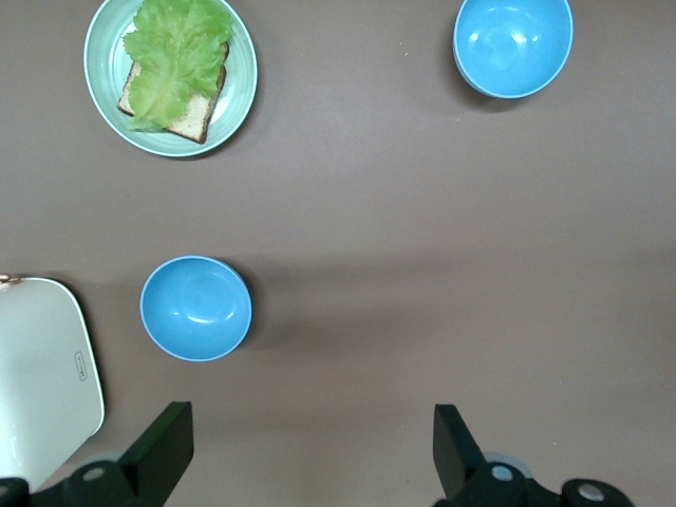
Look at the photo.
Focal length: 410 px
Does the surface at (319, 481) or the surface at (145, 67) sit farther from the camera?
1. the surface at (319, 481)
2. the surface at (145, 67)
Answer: 1
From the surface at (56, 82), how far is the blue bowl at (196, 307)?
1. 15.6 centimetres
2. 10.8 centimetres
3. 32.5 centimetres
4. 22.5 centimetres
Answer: 3
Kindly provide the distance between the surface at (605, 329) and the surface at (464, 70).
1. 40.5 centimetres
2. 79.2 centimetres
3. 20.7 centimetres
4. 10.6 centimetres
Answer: 1
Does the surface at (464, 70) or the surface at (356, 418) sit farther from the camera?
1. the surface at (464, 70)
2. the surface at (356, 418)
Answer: 2
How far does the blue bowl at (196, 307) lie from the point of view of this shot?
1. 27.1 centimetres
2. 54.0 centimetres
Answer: 2
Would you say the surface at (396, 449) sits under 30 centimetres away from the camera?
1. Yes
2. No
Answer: 2
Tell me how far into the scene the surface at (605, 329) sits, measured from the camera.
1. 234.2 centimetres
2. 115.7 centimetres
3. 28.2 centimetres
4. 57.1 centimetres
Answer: 4
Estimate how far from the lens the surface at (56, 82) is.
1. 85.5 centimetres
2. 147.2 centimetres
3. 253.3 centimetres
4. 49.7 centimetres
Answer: 4
